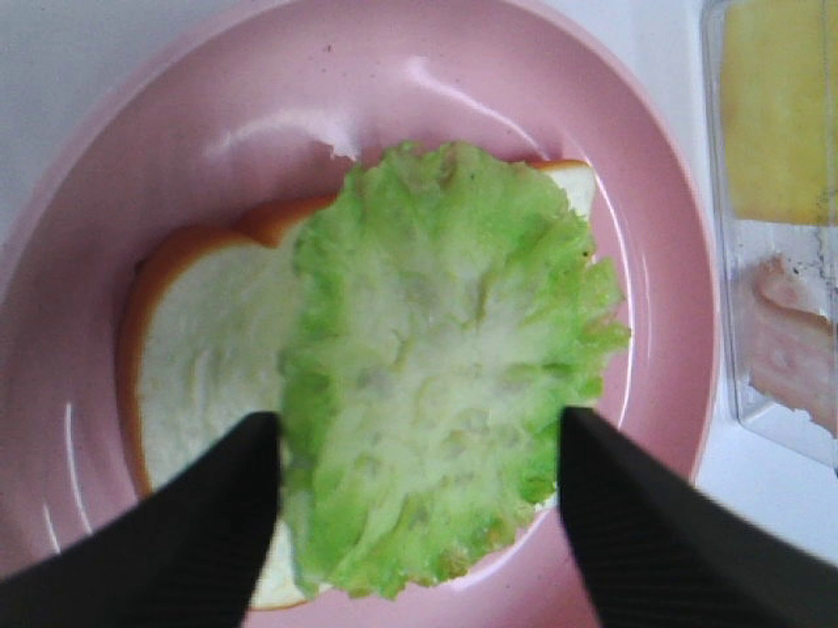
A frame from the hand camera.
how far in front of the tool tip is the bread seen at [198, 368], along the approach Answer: Approx. 2.1 cm
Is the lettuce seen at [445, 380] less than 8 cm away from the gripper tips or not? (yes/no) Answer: Yes
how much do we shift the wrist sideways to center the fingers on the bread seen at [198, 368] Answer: Left 4.6 cm
